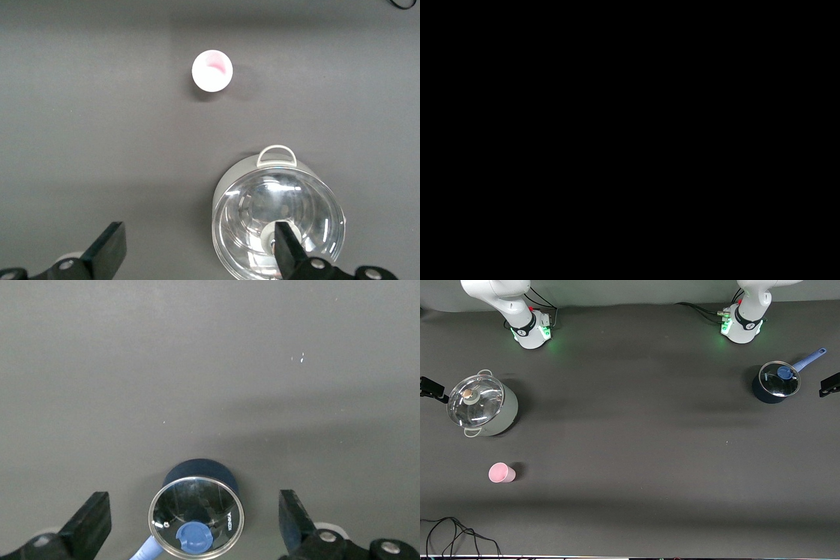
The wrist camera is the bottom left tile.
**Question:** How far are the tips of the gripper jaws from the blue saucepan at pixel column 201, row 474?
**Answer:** 0.360 metres

